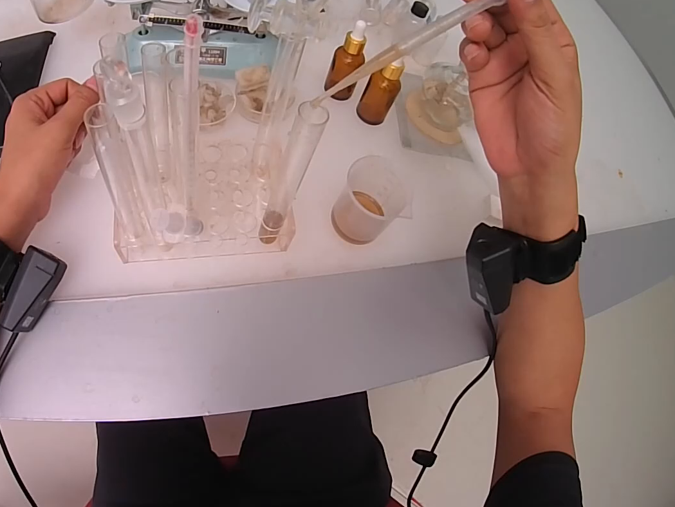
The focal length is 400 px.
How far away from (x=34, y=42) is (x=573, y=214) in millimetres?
575

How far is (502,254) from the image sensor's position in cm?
25.1

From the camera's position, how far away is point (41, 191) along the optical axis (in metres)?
0.24

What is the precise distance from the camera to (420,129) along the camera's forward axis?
43.2 cm

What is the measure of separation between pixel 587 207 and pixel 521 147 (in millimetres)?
353

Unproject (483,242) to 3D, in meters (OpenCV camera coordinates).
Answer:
(0.101, -0.007, 0.258)

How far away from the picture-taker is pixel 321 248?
13.67 inches

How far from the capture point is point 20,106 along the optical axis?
23.0cm

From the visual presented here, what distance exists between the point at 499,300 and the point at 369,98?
23.3cm

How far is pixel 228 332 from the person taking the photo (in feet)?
0.99

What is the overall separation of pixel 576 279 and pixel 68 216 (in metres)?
0.43

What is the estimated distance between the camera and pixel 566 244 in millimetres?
256

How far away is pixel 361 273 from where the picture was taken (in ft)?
1.16

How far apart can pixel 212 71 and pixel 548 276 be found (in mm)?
366

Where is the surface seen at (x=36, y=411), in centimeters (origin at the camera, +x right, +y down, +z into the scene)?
(-23.1, 13.4, 23.2)

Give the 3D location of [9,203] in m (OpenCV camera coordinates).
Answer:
(-0.239, -0.036, 0.217)

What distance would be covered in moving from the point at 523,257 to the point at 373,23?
15.33 inches

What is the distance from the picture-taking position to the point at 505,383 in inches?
13.92
